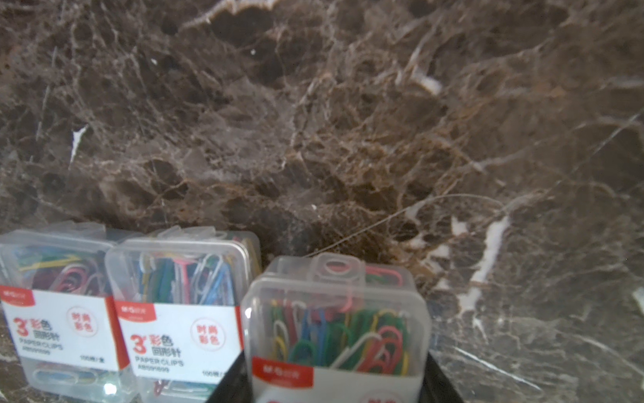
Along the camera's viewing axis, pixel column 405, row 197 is 96 mm out.
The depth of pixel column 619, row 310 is 92 mm.
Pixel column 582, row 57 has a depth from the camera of 77 mm.
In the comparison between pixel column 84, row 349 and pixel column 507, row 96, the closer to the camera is pixel column 507, row 96.
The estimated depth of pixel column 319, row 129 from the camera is 96 mm.
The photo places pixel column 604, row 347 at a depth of 96 mm.
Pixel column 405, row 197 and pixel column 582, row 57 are 66 mm apart.
